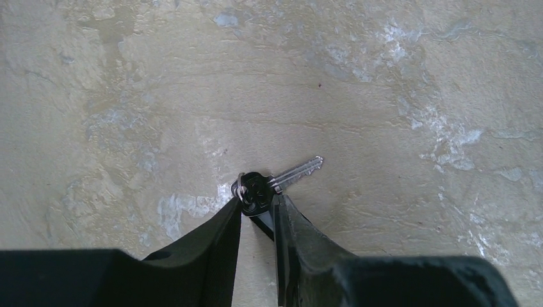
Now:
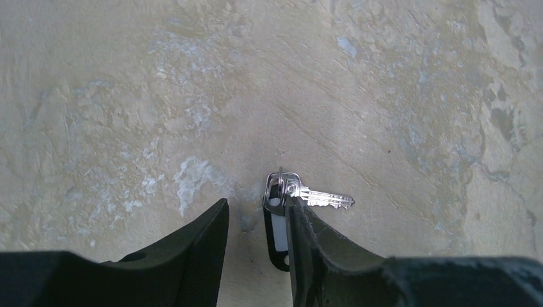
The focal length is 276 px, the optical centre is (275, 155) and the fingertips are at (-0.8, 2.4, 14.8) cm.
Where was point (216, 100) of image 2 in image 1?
[152, 142]
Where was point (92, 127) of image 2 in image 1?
[86, 220]
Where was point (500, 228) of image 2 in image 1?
[490, 82]
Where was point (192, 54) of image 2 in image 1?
[116, 119]
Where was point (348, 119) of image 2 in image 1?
[264, 83]
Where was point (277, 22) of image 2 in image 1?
[160, 45]
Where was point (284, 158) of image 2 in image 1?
[229, 153]
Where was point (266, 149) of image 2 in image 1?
[211, 156]
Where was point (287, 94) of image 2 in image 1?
[201, 99]
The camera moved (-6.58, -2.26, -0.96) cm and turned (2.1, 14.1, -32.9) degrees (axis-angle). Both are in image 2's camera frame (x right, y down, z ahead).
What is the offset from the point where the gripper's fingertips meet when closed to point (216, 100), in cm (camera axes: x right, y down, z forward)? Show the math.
Match in image 1: (152, 142)
Lens distortion: small
Without the rotation = (152, 142) rotated by (-2.1, -14.1, 32.9) degrees = (93, 56)
Parallax in x = 93 − 216 = -123 px
Pixels from centre = 93 − 275 = -182 px
Depth = (focal length × move right − pixels from centre × move ahead) / parallax = (276 × (-6.58) − (-182) × (-0.96)) / (-123) = (-1816.08 − 174.72) / (-123) = -1990.8 / (-123) = 16.2 cm
Right of the camera = (x − centre x) × depth / focal length = (216 − 275) × 16.2 / 276 = -3.5 cm
Down from the camera = (y − centre y) × depth / focal length = (100 − 155) × 16.2 / 276 = -3.2 cm
From the fingertips = (right, down, depth) − fingertips = (-3.5, -3.2, 16.2) − (-0.8, 2.4, 14.8) = (-2.7, -5.6, 1.4) cm
Between the fingers? no
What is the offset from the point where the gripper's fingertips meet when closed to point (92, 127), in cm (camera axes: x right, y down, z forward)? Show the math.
Match in image 1: (86, 220)
Lens distortion: small
Without the rotation = (86, 220) rotated by (-2.1, -14.1, 32.9) degrees = (-45, 83)
Parallax in x = -45 − 92 = -137 px
Pixels from centre = -45 − 275 = -320 px
Depth = (focal length × move right − pixels from centre × move ahead) / parallax = (276 × (-6.58) − (-320) × (-0.96)) / (-137) = (-1816.08 − 307.2) / (-137) = -2123.28 / (-137) = 15.5 cm
Right of the camera = (x − centre x) × depth / focal length = (92 − 275) × 15.5 / 276 = -10.3 cm
Down from the camera = (y − centre y) × depth / focal length = (127 − 155) × 15.5 / 276 = -1.6 cm
From the fingertips = (right, down, depth) − fingertips = (-10.3, -1.6, 15.5) − (-0.8, 2.4, 14.8) = (-9.5, -4.0, 0.7) cm
Between the fingers? no
